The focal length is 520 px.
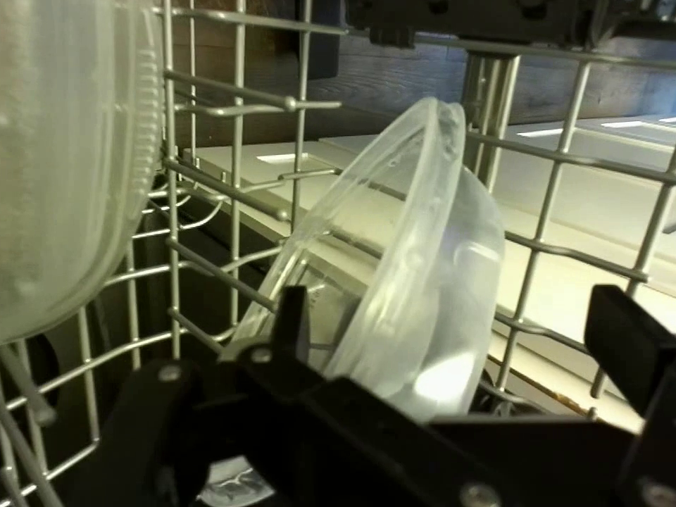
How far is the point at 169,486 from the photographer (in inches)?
3.37

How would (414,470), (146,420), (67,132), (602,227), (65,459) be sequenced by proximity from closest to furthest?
1. (414,470)
2. (146,420)
3. (67,132)
4. (65,459)
5. (602,227)

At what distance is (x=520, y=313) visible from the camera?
0.822 feet

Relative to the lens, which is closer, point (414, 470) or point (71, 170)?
point (414, 470)

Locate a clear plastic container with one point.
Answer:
(424, 295)

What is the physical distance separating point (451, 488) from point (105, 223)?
135 mm

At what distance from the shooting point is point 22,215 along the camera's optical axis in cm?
14.5

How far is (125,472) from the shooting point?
8.2 centimetres

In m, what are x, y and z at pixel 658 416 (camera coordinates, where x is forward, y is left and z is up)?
(0.087, -0.055, -0.028)

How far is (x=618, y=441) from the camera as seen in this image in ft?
0.295

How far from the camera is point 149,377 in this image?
106 mm

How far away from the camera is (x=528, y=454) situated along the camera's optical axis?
87 mm

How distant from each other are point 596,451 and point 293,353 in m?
0.066

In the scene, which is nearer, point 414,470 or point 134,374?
point 414,470

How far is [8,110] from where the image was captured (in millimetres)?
133

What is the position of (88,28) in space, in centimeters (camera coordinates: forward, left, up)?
(13.9, 6.6, 6.0)

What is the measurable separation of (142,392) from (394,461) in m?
0.053

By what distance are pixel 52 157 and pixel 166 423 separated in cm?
8.9
